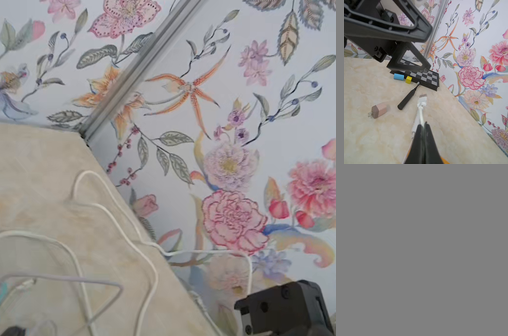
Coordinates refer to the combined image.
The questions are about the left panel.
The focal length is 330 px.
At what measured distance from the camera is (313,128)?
2.240ft

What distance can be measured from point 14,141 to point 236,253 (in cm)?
51.7

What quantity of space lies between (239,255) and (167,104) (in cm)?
38.1

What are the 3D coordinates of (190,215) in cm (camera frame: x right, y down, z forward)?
(5.4, 10.7, 79.7)

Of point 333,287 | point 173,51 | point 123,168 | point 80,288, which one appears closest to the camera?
point 80,288

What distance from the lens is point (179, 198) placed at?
808 millimetres

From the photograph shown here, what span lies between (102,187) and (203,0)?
0.48 metres

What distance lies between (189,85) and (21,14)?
1.299ft

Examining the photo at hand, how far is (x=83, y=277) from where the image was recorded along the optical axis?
51.3 centimetres

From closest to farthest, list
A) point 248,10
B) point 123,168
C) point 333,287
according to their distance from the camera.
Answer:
point 333,287 < point 248,10 < point 123,168

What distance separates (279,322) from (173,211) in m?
0.61

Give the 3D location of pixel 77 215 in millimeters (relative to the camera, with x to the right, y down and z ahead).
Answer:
(-168, 82, 611)

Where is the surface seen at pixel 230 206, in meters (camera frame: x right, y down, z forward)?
(0.143, 0.083, 0.755)

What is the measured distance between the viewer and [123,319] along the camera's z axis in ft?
1.72

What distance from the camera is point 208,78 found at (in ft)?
2.56

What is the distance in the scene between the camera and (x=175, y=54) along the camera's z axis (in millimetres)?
817

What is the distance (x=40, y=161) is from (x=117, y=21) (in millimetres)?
319

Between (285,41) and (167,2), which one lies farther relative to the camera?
(167,2)

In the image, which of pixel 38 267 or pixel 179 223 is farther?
pixel 179 223

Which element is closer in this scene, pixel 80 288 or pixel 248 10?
pixel 80 288

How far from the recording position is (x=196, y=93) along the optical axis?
31.24 inches

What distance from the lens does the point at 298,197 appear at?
694mm

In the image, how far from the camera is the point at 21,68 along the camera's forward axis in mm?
620
